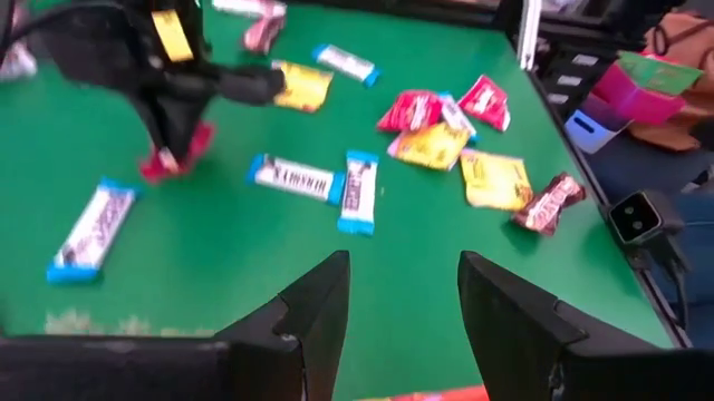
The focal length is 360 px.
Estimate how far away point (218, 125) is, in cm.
38.8
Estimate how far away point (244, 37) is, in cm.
47.5
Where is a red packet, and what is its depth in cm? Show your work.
Position in the image: (413, 115)
Endpoints: (387, 111), (440, 111)
Size in the image = 440 − 387 = 53 px
Physical size ≈ 6.1 cm
Depth = focal length × physical size / size in the image = 360 × 6.1 / 53 = 41.4 cm
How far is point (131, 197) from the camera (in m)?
0.314
